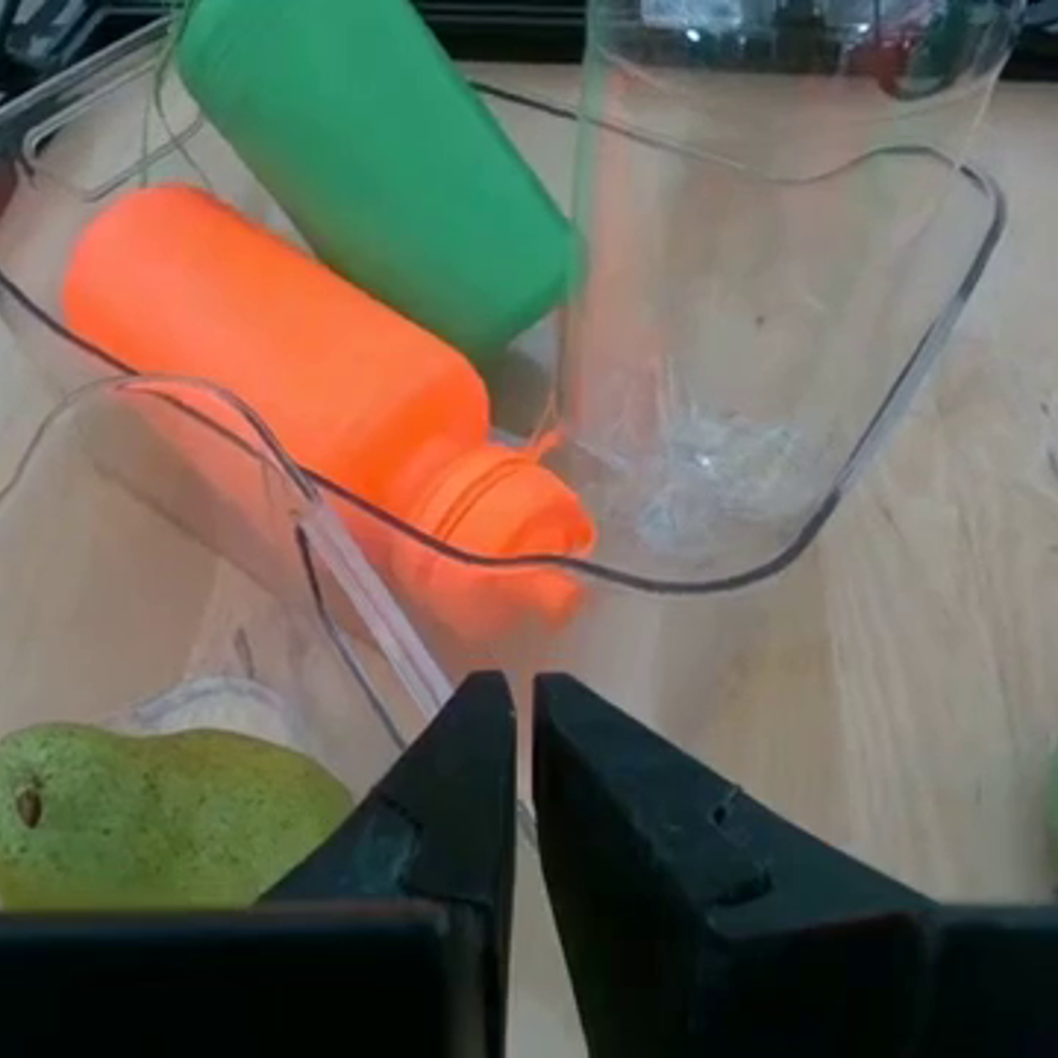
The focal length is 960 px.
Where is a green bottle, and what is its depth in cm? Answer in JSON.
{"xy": [321, 77], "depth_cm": 27.0}
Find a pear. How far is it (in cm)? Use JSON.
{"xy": [119, 821], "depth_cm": 16.2}
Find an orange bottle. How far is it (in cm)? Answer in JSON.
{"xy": [198, 295], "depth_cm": 27.8}
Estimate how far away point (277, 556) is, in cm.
30.2
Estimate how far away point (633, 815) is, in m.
0.071
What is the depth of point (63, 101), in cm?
47.1
